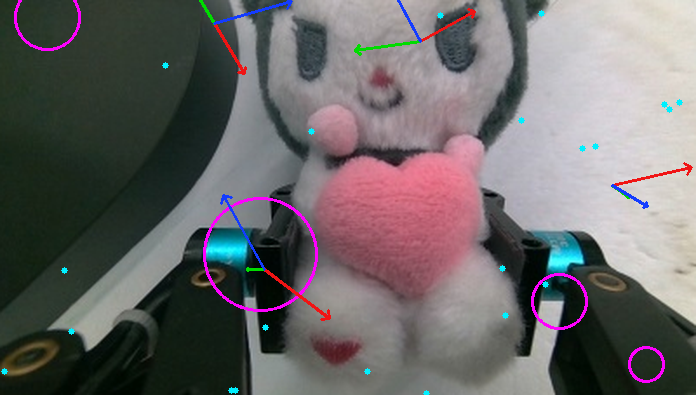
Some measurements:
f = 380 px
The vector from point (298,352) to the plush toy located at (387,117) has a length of 4.8 centimeters.
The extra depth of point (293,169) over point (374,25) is 7.3 centimeters.
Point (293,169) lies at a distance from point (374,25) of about 8.0 centimeters.
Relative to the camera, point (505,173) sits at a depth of 12.8 centimeters.
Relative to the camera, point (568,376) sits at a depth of 7.1 centimeters.
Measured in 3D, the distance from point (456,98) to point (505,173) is 7.0 centimeters.
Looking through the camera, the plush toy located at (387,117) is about 6.9 centimeters away.
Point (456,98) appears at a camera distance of 6.7 centimeters.
